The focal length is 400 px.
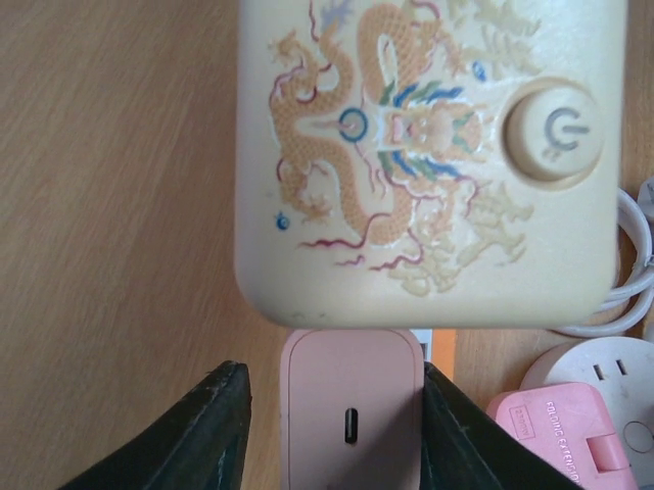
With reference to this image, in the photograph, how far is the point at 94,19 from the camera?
0.366 meters

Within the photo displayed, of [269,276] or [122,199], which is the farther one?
[122,199]

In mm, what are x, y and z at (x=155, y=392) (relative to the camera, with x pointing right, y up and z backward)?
(-105, -94, -248)

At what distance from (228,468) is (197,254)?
0.211m

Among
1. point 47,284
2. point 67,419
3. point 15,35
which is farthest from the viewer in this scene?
point 15,35

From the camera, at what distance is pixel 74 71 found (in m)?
0.346

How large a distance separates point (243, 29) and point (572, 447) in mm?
222

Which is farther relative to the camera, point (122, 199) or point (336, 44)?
point (122, 199)

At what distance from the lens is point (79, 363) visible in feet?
0.845

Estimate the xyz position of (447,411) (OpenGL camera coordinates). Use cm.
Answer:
(2.2, -3.0, -7.1)

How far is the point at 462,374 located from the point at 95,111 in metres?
0.343

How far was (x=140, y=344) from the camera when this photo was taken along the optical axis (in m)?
0.260

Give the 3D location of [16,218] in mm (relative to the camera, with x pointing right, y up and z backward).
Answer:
(-231, 17, -298)

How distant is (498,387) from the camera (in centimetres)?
23.8

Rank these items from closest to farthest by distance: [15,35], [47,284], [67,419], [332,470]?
[332,470], [67,419], [47,284], [15,35]

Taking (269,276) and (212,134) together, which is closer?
(269,276)

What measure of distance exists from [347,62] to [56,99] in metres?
0.377

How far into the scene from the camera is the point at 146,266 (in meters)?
0.278

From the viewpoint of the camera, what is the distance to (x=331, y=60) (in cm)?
5.3

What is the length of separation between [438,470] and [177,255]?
0.243m

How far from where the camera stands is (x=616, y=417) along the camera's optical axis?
20.3cm

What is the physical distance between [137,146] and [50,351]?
6.32 inches

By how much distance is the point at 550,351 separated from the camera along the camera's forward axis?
0.773ft
